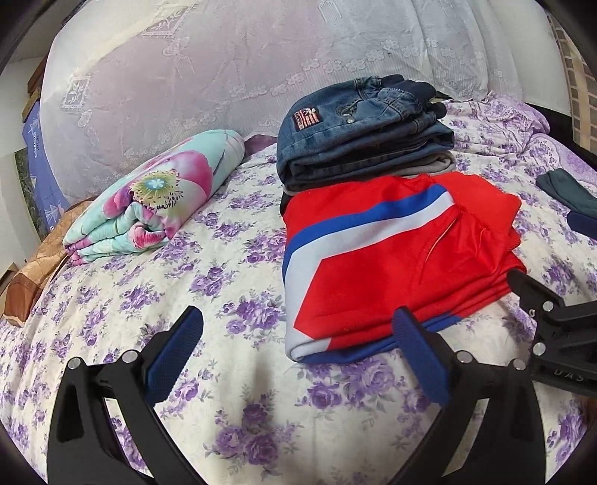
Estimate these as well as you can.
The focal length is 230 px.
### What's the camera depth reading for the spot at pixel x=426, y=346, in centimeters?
7.2 centimetres

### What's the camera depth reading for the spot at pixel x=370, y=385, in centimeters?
11.4 centimetres

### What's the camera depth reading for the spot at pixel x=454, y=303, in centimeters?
12.6 centimetres

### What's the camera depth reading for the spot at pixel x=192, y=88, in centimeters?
50.9 centimetres

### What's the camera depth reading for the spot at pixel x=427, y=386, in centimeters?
6.4 centimetres

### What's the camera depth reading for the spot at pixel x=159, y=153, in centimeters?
62.5 centimetres

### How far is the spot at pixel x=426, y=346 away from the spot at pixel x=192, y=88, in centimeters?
75.3 centimetres

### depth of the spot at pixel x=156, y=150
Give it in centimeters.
61.7 centimetres

